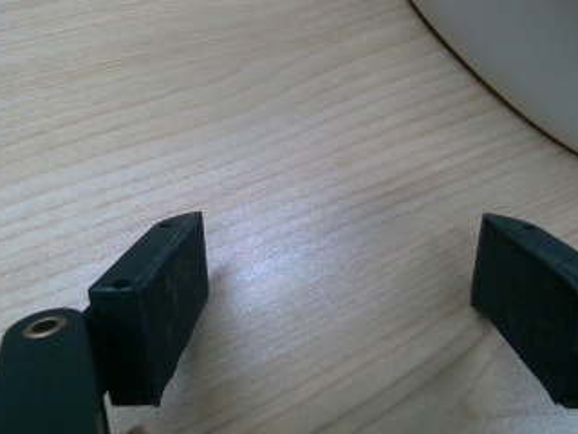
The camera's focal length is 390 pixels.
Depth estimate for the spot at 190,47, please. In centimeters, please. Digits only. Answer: 15.4
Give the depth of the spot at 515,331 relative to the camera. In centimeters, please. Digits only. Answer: 7.6
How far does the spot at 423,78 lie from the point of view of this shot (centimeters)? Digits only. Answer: 14.3
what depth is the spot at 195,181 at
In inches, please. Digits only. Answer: 4.8
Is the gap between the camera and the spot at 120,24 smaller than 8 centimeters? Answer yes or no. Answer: No
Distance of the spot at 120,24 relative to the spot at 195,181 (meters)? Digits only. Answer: 0.088
